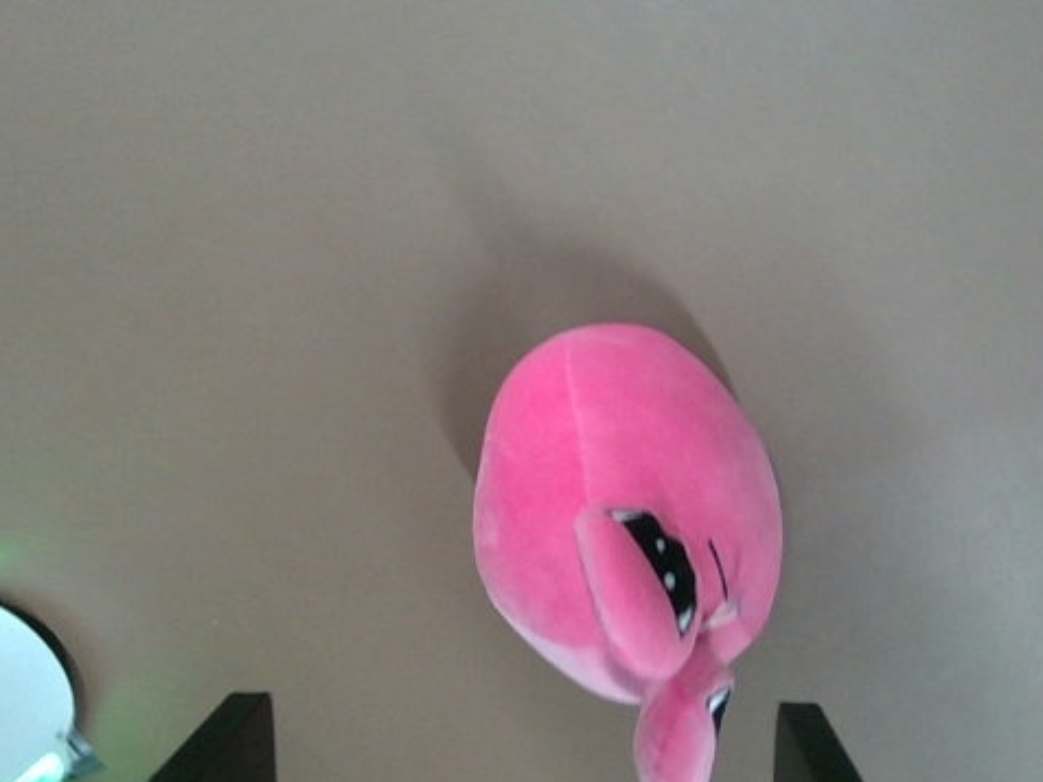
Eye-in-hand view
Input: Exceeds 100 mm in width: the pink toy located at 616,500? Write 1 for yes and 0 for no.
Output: 1
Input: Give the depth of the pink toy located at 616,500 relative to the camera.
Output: Roughly 34 cm.
